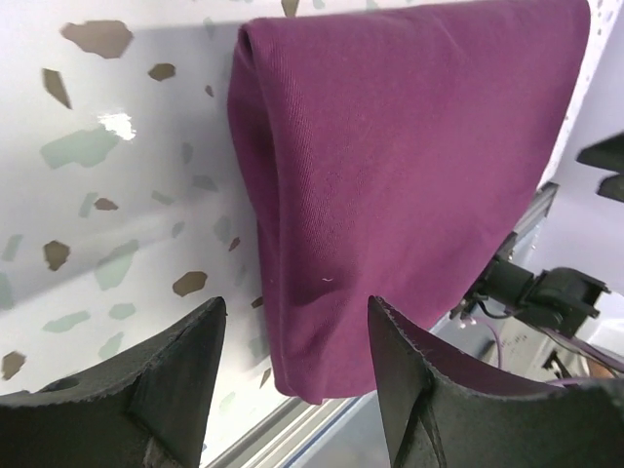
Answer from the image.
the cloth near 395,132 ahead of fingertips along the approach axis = 5 cm.
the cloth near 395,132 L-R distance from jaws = Right 4 cm.
